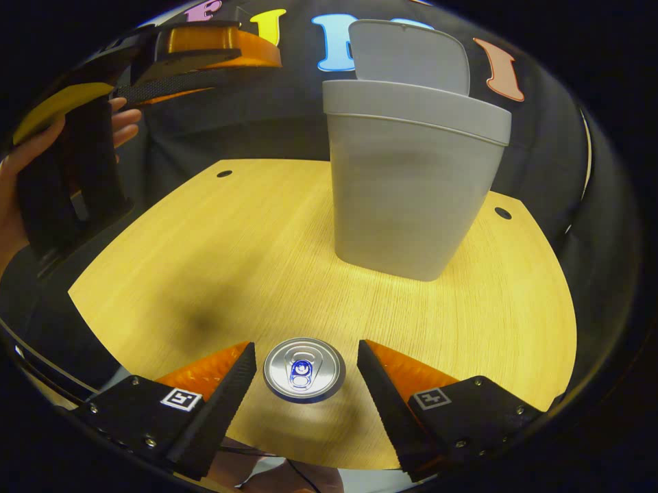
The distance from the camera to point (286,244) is 35 cm.
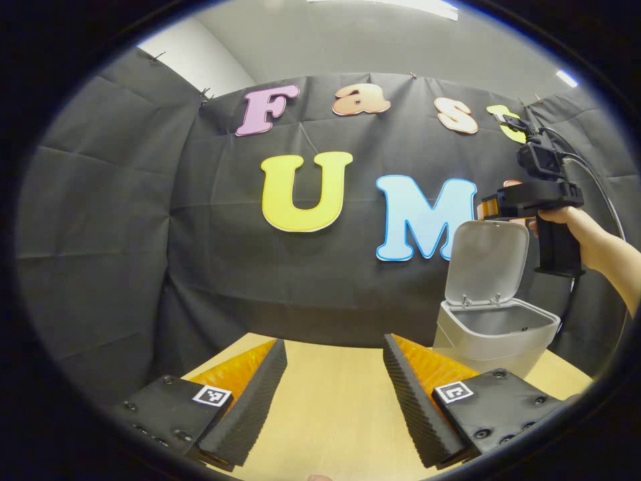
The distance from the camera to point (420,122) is 51 cm.
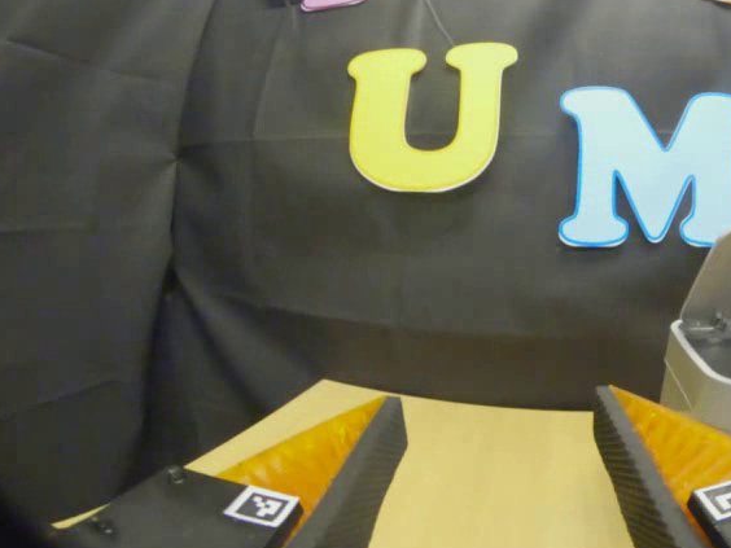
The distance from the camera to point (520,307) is 58 cm.
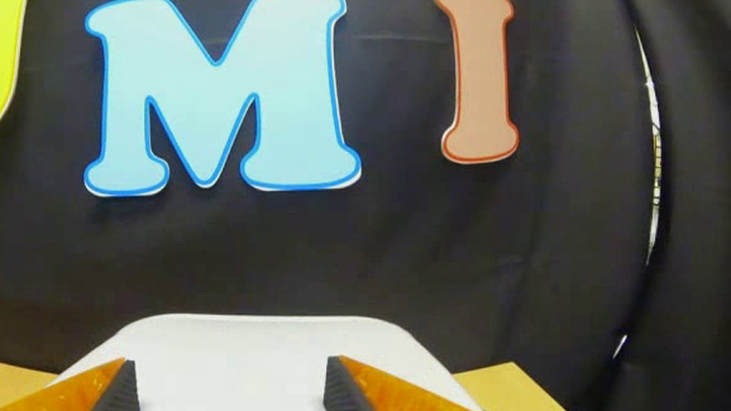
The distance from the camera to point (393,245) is 57 cm.
